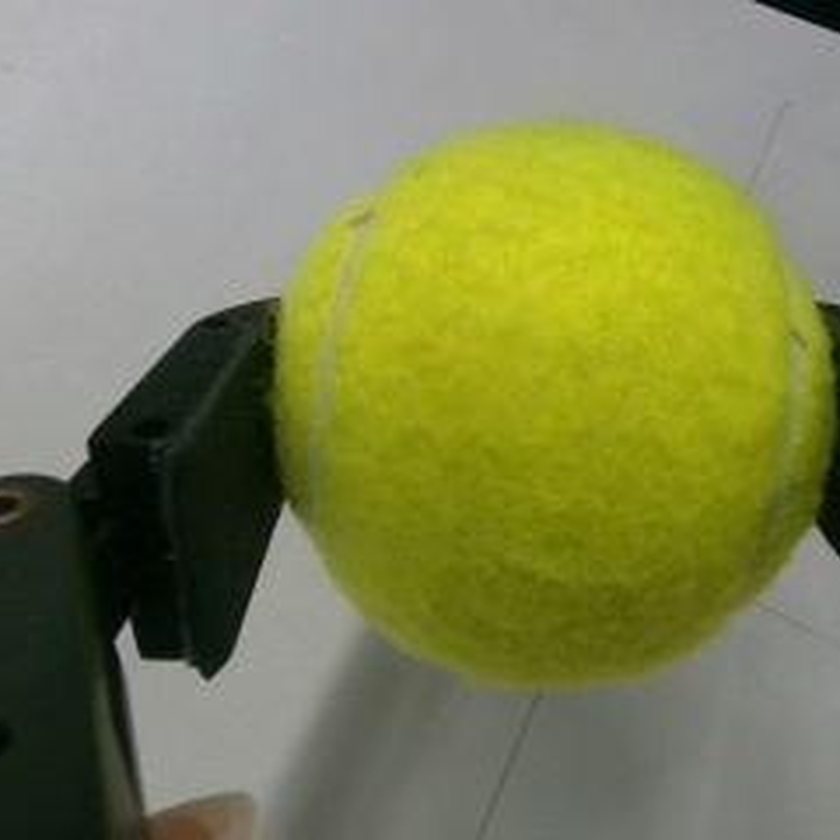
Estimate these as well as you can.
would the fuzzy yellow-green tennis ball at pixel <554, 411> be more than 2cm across yes
